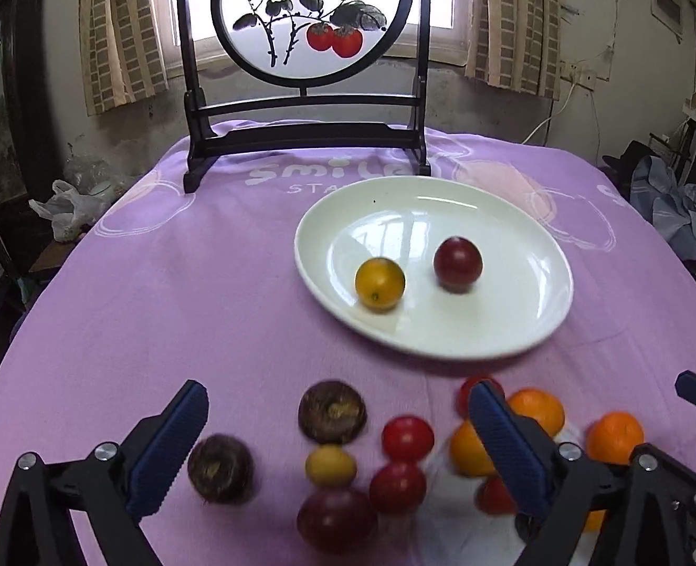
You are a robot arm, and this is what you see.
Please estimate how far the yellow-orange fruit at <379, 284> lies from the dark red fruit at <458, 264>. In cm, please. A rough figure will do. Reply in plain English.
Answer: It comes to 7cm.
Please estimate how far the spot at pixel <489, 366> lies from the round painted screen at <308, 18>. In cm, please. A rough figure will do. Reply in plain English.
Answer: It comes to 46cm.
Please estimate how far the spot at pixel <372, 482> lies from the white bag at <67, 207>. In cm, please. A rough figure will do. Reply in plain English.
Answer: It comes to 118cm.
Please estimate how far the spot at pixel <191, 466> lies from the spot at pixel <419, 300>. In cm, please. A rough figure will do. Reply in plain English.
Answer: It comes to 21cm.
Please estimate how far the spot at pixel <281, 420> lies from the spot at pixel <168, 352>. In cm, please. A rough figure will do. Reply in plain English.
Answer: It comes to 11cm.
